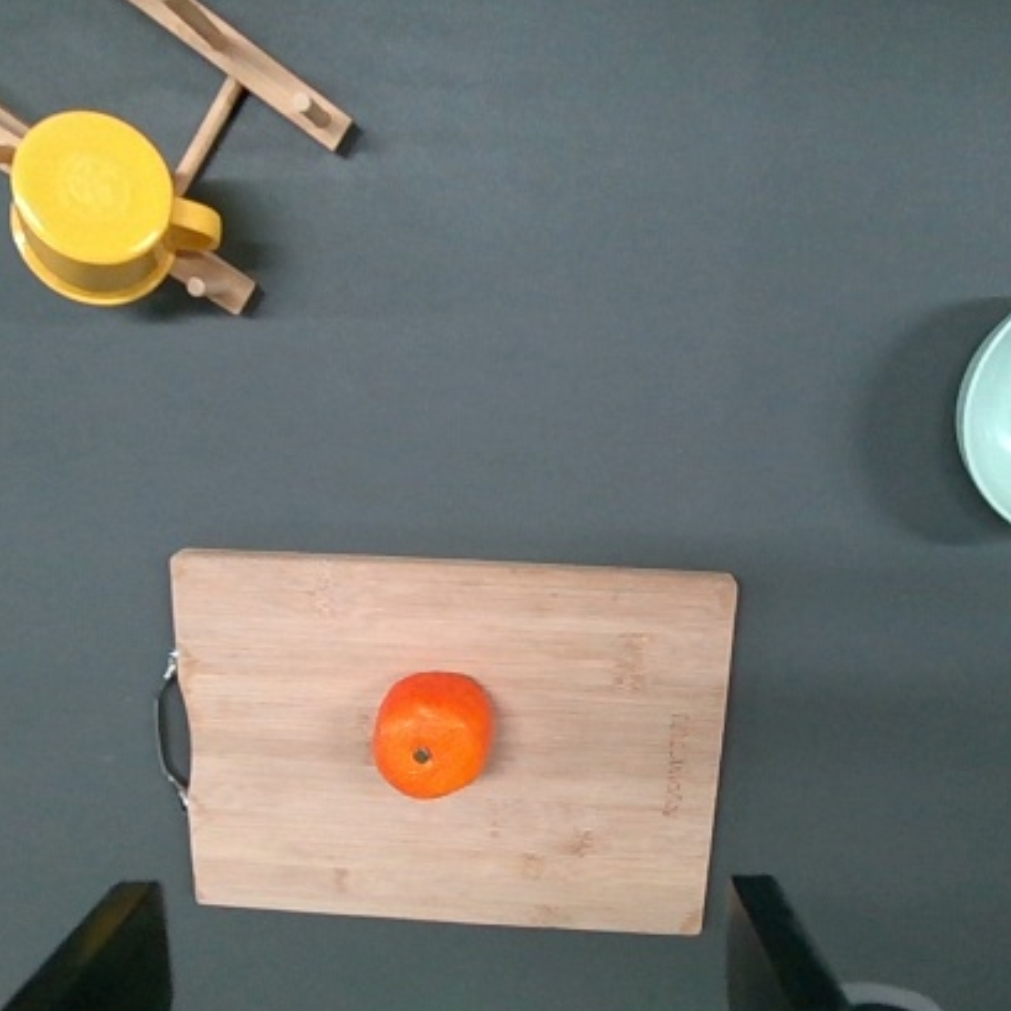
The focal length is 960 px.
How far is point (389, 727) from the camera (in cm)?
52.6
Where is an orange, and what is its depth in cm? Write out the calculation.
Pixel: (436, 715)
Opposite edges: (433, 673), (433, 797)
Apparent size = 797 - 673 = 124 px
Real size ≈ 6.9 cm
Distance = focal length · real size / apparent size = 960 · 6.9 / 124 = 53.4 cm
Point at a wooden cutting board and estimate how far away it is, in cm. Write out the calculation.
Pixel: (584, 826)
Opposite edges: (190, 728), (719, 754)
Apparent size = √((719 - 190)² + (754 - 728)²) = 530 px
Real size ≈ 32.4 cm
Distance = focal length · real size / apparent size = 960 · 32.4 / 530 = 58.7 cm
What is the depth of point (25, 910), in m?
0.647
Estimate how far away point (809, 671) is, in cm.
57.2
